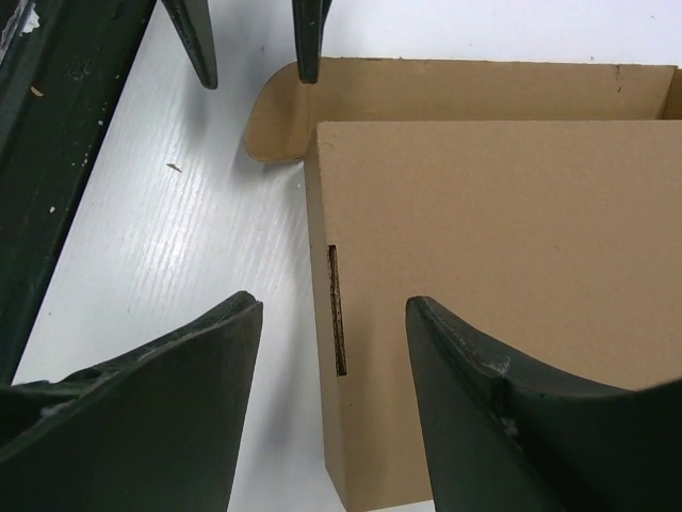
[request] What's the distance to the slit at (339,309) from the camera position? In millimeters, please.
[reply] about 193mm
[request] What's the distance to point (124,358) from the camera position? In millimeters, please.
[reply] about 88mm
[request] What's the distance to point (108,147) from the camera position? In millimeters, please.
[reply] about 246mm
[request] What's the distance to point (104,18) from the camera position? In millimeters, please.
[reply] about 256mm
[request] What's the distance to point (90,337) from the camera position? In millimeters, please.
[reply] about 232mm
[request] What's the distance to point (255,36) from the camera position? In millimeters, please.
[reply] about 270mm
